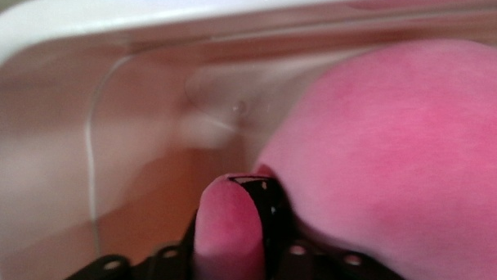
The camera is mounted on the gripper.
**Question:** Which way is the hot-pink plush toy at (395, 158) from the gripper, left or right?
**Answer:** Right

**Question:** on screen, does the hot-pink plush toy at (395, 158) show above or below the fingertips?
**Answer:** Above

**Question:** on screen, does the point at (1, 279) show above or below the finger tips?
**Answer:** Below

